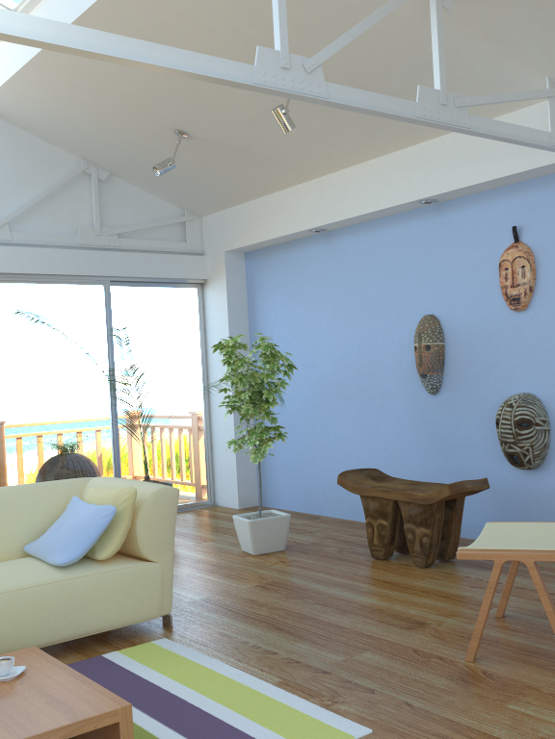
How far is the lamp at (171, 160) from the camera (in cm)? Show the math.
Edge pixels: (185, 131), (157, 176)
True span ≈ 37.1 cm
Span in the image = √((185 − 157)² + (176 − 131)²) = 53 px
Focal length ≈ 850 px
Distance from the camera = focal length × true span / span in the image = 850 × 37.1 / 53 = 595.0 cm
